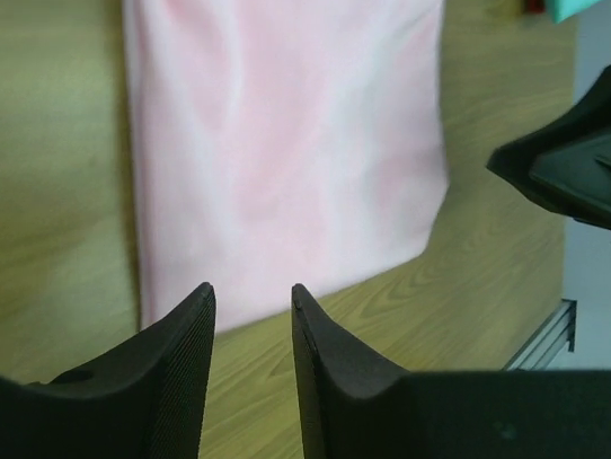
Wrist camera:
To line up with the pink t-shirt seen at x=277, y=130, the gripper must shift right.
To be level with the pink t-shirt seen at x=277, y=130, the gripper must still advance 11.6 cm.
